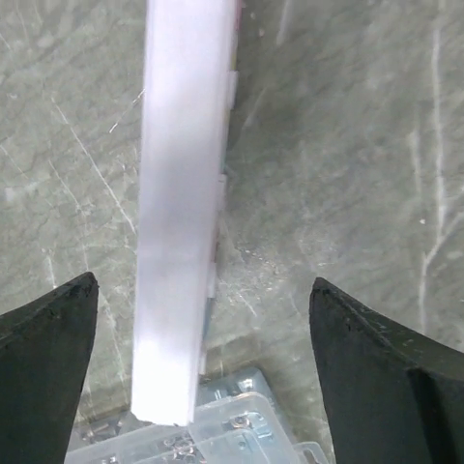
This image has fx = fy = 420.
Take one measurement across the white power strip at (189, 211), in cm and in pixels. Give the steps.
Actual size ≈ 3.1 cm
Edge pixels: (139, 208), (218, 213)
Size in the image = √((218 − 139)² + (213 − 208)²) = 79 px
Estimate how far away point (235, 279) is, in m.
0.26
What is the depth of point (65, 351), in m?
0.12
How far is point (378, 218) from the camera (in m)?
0.24
